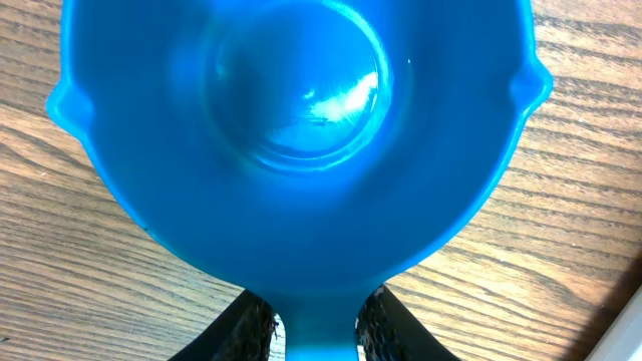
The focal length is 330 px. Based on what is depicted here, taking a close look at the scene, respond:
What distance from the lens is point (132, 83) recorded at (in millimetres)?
79

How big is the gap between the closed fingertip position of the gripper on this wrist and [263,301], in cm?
2.0

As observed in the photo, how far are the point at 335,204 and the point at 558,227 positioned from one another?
9.2 cm

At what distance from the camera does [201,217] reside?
8.2 centimetres

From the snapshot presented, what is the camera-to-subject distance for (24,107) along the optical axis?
0.105 meters

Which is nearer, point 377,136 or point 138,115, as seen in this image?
point 138,115

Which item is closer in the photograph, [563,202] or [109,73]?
[109,73]

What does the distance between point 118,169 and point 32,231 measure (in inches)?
3.22

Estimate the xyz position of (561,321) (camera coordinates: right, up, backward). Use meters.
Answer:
(0.105, -0.062, -0.141)

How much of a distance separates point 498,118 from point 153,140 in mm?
81

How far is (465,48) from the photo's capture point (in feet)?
0.255

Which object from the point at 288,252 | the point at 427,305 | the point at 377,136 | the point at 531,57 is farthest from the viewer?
the point at 427,305

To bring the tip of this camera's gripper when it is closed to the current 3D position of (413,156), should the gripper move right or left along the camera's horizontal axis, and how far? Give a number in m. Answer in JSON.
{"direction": "right", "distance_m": 0.028}

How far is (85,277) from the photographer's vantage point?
124mm

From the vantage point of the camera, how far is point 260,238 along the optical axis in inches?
3.48

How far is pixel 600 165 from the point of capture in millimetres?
120

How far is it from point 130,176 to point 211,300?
7.6cm

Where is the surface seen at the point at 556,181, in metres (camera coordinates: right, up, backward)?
(0.088, 0.000, -0.121)

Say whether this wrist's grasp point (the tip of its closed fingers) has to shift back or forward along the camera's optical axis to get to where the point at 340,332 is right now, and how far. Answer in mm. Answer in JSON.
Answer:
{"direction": "back", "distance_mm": 20}

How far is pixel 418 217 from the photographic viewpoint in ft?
0.273

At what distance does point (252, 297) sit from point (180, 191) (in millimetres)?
32

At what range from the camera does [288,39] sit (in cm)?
9.9

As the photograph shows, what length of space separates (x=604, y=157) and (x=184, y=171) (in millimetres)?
145

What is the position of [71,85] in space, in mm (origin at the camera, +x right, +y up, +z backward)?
(-50, 19, -64)

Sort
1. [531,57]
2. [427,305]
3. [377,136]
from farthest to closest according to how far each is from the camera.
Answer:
[427,305] > [377,136] > [531,57]

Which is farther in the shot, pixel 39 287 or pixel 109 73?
pixel 39 287

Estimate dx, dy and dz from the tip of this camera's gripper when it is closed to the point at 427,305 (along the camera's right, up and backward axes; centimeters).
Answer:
(4.5, -1.8, -4.0)
